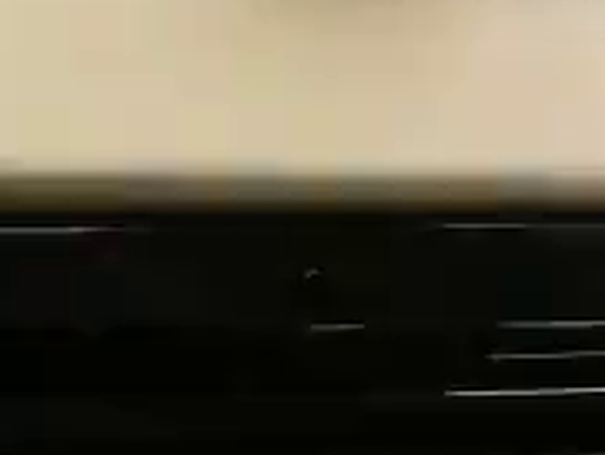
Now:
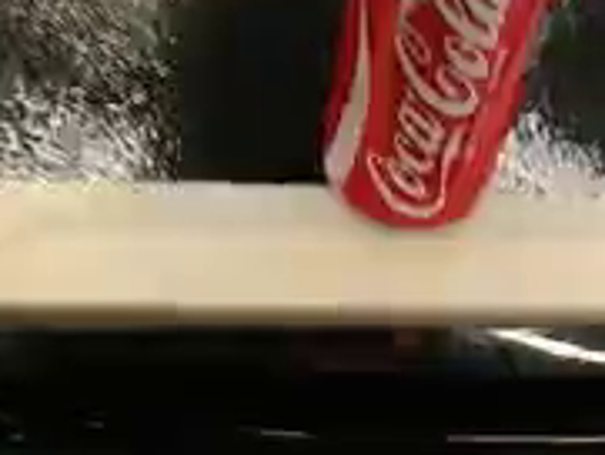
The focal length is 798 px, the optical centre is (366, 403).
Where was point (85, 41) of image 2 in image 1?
out of view
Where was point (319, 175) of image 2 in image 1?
out of view
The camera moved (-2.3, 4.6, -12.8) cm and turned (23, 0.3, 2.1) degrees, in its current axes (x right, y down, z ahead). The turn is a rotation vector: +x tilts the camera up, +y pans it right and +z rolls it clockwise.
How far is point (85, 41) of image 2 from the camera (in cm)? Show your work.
Same point in image 1: out of view, so can't triangulate
Depth by eye ≈ 30.2 cm
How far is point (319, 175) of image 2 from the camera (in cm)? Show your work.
Same point in image 1: out of view, so can't triangulate
Depth by eye ≈ 28.1 cm
